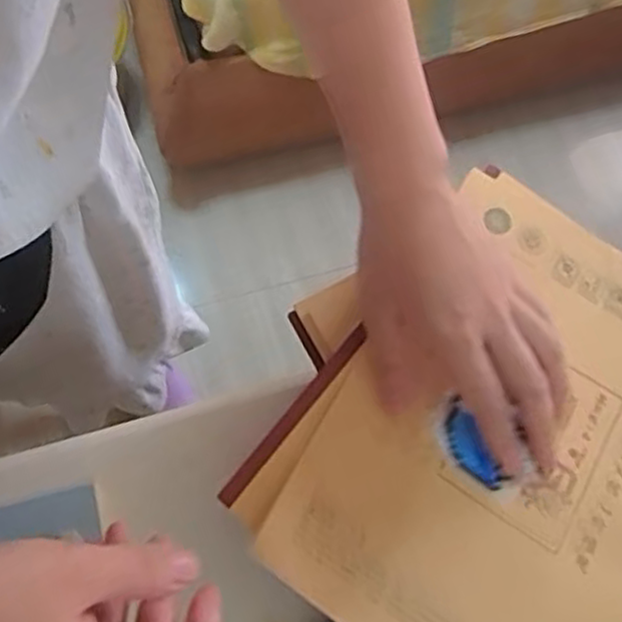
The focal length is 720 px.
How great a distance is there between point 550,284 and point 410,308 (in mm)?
111

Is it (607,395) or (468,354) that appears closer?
(468,354)

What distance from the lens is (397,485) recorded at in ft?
1.34

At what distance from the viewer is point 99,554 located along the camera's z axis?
29.0cm

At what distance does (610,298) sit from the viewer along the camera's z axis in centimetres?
45.2

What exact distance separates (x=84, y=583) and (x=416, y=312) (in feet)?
0.66

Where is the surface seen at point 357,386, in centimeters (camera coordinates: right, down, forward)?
(2.3, 3.8, 40.8)

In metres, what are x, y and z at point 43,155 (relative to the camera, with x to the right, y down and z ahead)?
(-0.126, -0.073, 0.320)

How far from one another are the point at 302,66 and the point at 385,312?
78.9cm

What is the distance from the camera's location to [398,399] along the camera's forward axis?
0.41 meters

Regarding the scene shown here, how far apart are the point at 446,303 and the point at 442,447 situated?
0.286 ft

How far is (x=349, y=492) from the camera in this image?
0.40 metres

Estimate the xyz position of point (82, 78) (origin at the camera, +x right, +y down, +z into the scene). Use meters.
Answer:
(-0.113, -0.115, 0.332)

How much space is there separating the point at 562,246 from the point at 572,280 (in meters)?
0.02

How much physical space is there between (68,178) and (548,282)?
286 mm

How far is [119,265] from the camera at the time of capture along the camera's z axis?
0.53m

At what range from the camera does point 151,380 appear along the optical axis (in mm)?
823

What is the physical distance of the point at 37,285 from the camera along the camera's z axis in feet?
1.21

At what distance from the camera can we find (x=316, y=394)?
412mm
